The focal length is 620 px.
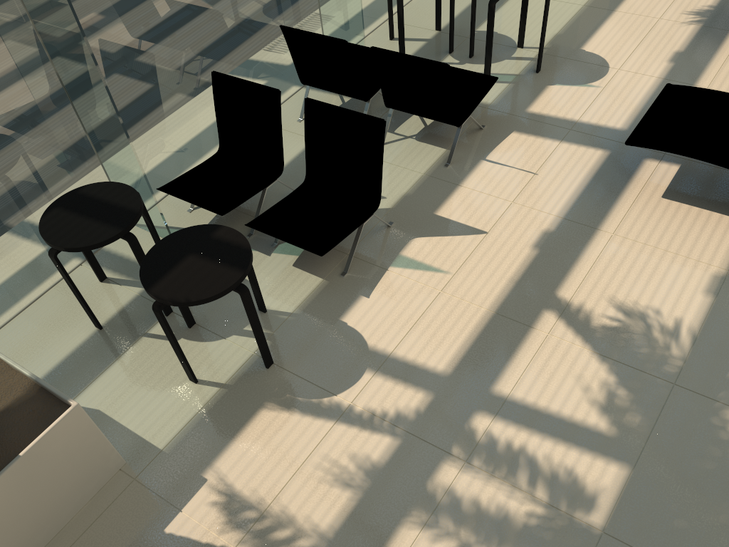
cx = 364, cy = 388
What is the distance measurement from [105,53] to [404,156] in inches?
96.9

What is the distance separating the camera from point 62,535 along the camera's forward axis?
358 cm

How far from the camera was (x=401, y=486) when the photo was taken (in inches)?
140

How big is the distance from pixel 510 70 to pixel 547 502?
468 cm

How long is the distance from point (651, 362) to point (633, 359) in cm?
11

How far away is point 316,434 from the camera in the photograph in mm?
3832

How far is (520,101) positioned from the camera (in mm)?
5802

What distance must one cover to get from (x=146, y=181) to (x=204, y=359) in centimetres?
145

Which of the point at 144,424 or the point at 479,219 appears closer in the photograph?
the point at 144,424

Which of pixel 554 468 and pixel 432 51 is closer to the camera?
pixel 554 468

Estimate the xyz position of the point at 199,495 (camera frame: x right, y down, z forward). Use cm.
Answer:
(-97, 63, 366)

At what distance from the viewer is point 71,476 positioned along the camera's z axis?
11.5 feet

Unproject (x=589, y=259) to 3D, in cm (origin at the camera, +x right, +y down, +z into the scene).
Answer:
(164, -94, 450)

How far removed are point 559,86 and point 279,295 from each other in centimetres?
355

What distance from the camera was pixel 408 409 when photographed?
3879 mm

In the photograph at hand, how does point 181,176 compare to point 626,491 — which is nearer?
point 626,491

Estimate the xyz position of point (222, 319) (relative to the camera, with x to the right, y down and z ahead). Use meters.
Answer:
(-1.03, -0.50, 4.49)

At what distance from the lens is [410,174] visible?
5.30 metres

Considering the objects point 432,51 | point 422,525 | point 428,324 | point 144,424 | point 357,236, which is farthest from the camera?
point 432,51

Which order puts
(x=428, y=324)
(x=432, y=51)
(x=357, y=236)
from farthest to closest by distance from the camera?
(x=432, y=51), (x=357, y=236), (x=428, y=324)

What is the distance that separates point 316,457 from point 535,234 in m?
2.45

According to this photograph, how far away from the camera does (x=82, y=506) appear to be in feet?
12.0

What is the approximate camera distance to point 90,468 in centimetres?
359
